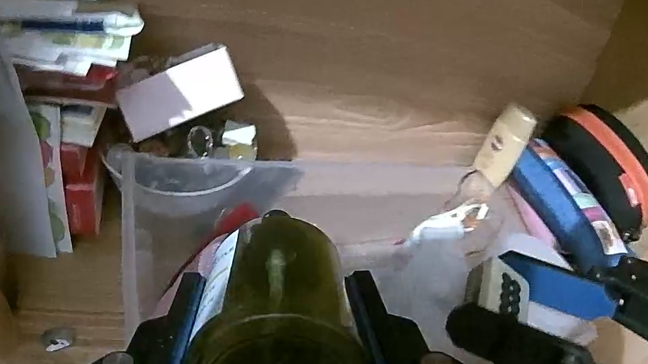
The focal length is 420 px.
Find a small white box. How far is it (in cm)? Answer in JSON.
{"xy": [203, 82], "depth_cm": 23.8}
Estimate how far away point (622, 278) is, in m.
0.133
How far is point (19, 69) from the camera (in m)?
0.157
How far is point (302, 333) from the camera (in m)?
0.075
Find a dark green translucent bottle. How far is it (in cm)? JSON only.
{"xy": [276, 357], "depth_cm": 7.6}
